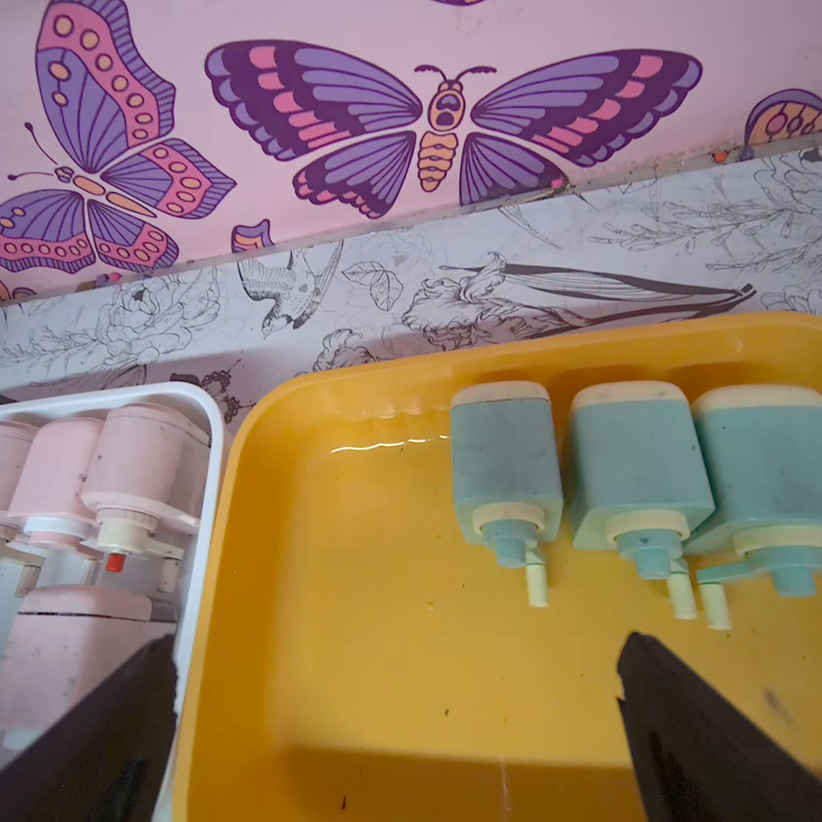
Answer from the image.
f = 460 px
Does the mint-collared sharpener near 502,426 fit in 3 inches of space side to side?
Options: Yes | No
Yes
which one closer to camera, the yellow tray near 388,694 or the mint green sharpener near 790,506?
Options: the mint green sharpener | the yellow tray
the mint green sharpener
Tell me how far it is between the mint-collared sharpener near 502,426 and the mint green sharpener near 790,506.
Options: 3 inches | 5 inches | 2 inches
5 inches
